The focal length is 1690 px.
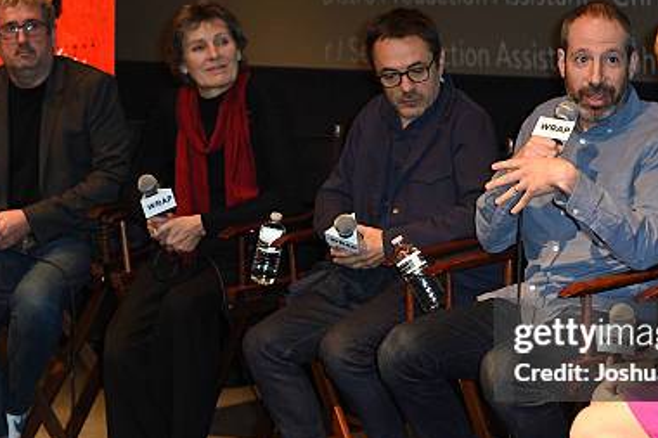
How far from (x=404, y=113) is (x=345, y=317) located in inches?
22.1

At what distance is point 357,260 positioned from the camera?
14.1 feet

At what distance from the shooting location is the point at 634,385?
3.46 meters

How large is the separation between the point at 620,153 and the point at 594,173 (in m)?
0.08

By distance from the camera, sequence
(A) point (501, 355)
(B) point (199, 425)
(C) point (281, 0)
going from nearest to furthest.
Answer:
(A) point (501, 355) → (B) point (199, 425) → (C) point (281, 0)

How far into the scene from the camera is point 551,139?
375 centimetres

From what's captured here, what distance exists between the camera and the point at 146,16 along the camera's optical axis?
6.89 m

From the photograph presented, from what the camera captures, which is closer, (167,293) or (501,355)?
(501,355)

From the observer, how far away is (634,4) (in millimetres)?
4973

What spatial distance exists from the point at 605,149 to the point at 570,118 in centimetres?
23

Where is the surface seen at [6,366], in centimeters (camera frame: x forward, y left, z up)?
(498, 94, -43)

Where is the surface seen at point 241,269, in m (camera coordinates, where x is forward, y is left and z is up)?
(4.64, 0.24, -0.14)

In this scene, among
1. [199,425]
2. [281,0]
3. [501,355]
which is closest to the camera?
[501,355]

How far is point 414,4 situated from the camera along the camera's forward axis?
5.70m

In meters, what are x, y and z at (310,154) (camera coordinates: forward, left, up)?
(5.00, 0.05, 0.19)

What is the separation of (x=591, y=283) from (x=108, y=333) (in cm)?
149

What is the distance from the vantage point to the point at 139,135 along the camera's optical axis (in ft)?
17.0

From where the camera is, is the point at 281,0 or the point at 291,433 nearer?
the point at 291,433

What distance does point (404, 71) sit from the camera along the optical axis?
4.33 meters

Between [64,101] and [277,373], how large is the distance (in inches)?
48.8

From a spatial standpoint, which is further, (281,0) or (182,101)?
(281,0)

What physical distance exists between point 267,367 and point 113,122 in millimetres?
1120

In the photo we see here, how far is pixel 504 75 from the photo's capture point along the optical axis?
17.8 ft
